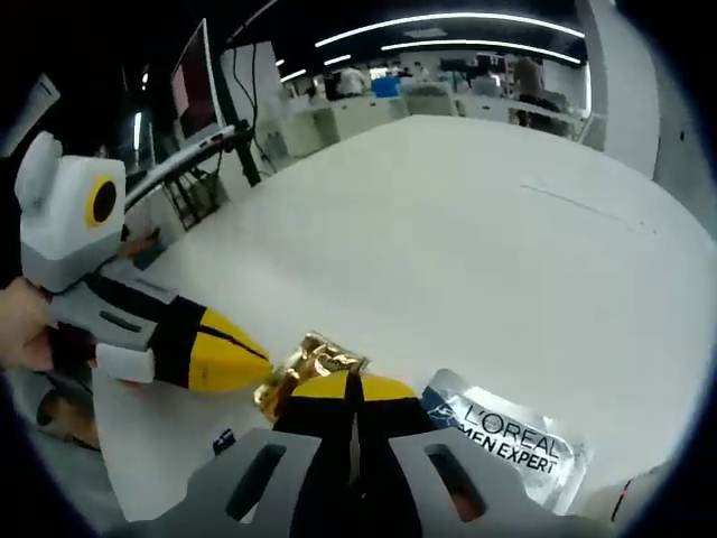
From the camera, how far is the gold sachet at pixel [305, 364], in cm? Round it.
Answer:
13 cm.
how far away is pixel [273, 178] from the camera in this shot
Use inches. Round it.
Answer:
17 in.
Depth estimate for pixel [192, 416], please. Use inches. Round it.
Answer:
5 in.
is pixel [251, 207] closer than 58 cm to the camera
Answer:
Yep.
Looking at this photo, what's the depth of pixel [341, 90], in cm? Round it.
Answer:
345 cm.
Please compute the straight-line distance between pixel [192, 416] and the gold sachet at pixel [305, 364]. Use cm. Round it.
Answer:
10 cm.
